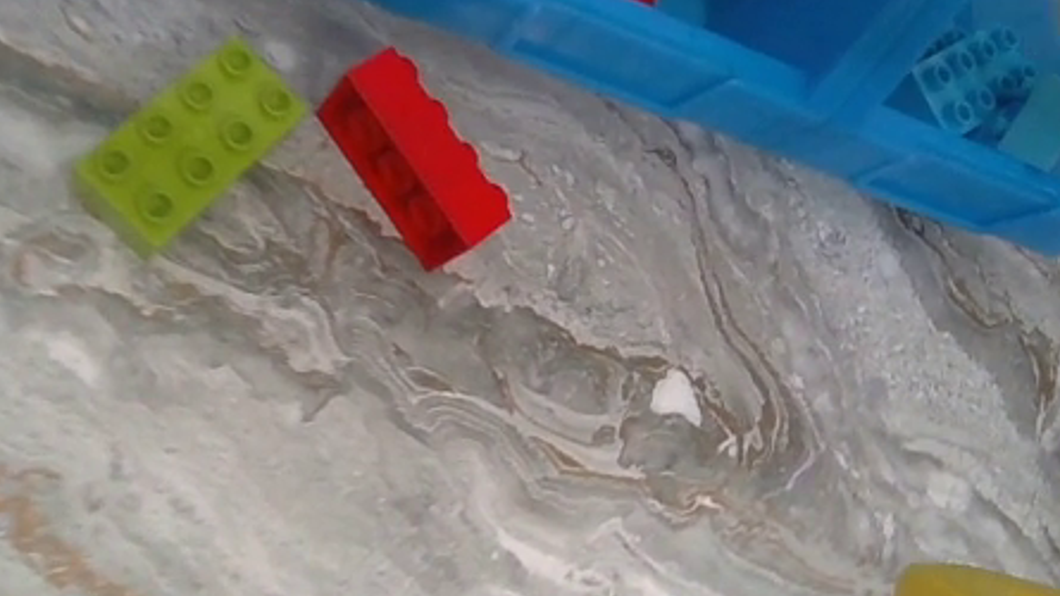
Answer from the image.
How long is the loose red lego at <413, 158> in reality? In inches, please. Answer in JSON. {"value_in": 2.5}
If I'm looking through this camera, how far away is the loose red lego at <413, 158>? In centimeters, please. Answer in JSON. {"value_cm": 27.6}
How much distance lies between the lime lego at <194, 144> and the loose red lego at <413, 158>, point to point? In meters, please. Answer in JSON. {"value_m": 0.063}
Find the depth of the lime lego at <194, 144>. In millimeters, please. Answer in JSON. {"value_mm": 264}
